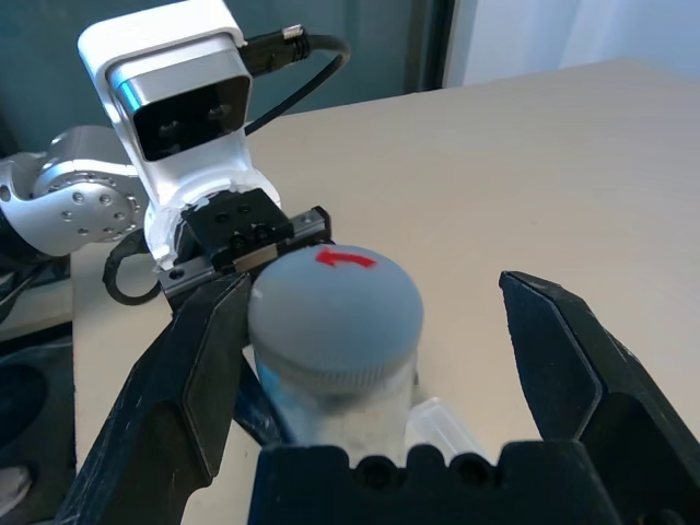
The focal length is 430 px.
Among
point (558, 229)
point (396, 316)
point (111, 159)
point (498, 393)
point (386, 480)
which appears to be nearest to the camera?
point (386, 480)

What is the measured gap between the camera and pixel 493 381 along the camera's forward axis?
14.41 inches

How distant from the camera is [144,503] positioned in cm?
7.4

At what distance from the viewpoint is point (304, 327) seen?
126 millimetres

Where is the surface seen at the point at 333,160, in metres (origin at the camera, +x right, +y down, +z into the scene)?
(-0.015, -0.158, 0.676)

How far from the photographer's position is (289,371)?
0.125 metres

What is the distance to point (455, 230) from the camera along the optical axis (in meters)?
0.533

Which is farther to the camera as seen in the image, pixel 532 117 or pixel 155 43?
pixel 532 117

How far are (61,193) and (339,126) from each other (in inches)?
23.94

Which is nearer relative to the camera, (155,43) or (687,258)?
(155,43)

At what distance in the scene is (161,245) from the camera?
19.2 centimetres

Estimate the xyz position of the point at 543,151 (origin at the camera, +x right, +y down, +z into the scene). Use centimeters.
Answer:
(32.9, -18.0, 70.0)

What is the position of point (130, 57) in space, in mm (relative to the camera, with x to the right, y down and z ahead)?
(-69, -66, 138)

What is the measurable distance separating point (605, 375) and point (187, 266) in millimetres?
144

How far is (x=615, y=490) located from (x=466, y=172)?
61.1 cm

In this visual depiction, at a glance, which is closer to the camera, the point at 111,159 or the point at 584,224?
the point at 111,159

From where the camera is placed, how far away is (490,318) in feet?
1.378

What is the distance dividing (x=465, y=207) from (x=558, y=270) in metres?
0.149

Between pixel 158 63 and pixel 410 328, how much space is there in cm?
11.9

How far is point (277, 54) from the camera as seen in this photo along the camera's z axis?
0.178 m

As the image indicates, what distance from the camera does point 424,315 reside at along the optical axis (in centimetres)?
42.4

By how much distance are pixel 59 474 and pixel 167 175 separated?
1.305 metres

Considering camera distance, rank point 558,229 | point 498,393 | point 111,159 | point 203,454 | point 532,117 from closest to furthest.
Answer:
1. point 203,454
2. point 111,159
3. point 498,393
4. point 558,229
5. point 532,117
